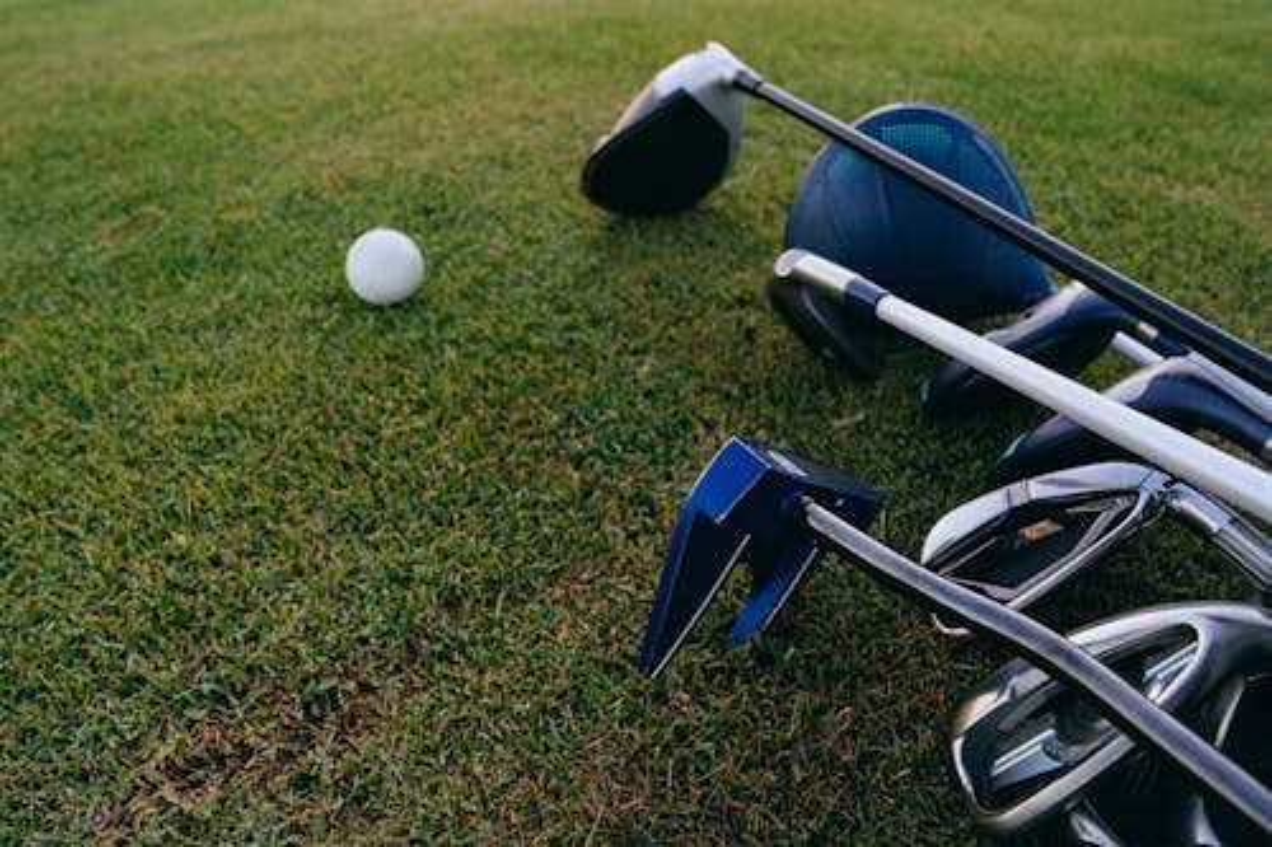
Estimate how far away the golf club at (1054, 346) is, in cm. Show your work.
Endpoints: (925, 410), (1171, 339)
True size ≈ 12.7 cm
Apparent size = √((1171 - 925)² + (410 - 339)²) = 256 px
Focal length ≈ 1070 px
Distance from the camera = focal length · true size / apparent size = 1070 · 12.7 / 256 = 53.1 cm
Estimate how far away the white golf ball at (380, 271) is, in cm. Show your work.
Endpoints: (344, 267), (425, 267)
True size ≈ 4.9 cm
Apparent size = 425 - 344 = 81 px
Distance from the camera = focal length · true size / apparent size = 1070 · 4.9 / 81 = 64.7 cm
